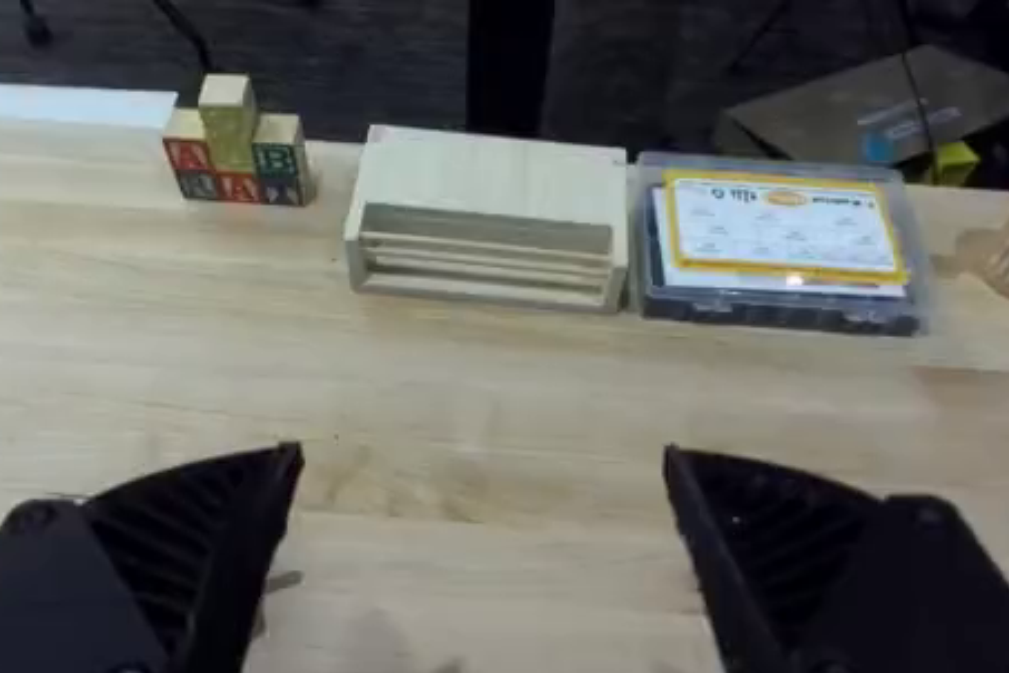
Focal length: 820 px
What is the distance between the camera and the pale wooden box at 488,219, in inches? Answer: Approximately 21.5 in.
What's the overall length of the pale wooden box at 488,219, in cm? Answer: About 18.3 cm, I think.
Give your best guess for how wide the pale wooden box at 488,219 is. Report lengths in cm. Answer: 11.7 cm, roughly.
